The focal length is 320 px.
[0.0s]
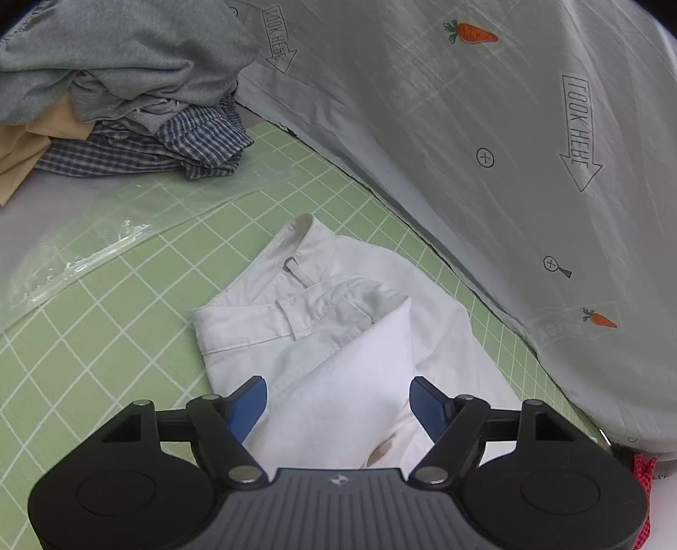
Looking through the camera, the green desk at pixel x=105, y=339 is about 21.0 cm away.
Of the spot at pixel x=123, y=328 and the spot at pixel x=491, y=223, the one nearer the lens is the spot at pixel x=123, y=328.
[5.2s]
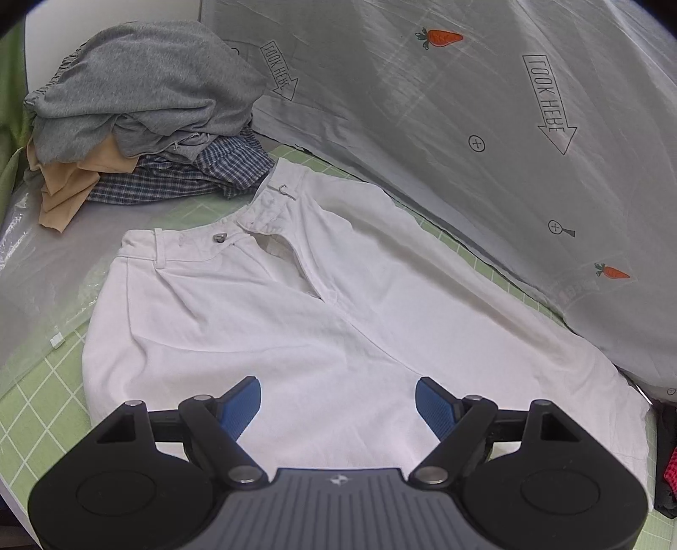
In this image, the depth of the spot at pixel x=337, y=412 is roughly 26.8 cm.
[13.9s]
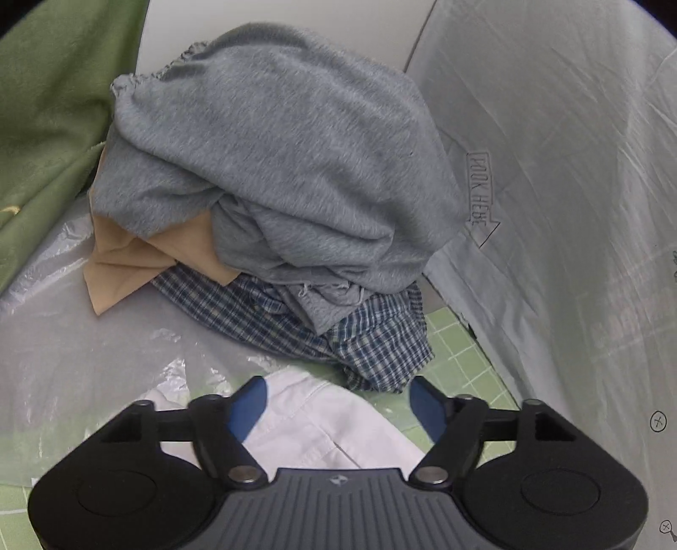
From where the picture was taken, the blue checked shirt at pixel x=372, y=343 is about 27.4 cm away.
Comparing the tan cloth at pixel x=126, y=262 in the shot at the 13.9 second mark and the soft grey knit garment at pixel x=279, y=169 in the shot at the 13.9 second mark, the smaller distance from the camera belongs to the soft grey knit garment.
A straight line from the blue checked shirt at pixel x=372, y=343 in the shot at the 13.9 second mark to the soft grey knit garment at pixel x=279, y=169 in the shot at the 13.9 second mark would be 16.3 cm long.
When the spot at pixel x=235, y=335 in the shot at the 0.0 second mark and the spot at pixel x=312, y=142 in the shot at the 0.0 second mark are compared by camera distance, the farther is the spot at pixel x=312, y=142 in the shot at the 0.0 second mark.
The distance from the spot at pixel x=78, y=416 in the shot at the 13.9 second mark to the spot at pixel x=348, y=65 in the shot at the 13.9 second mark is 33.9 cm.
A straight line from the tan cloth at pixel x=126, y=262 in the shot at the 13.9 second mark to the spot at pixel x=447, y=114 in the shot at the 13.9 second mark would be 46.4 cm long.
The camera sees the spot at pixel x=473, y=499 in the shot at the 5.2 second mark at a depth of 5.0 cm.
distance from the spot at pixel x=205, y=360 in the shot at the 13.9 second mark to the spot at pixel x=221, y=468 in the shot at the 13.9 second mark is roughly 20.9 cm
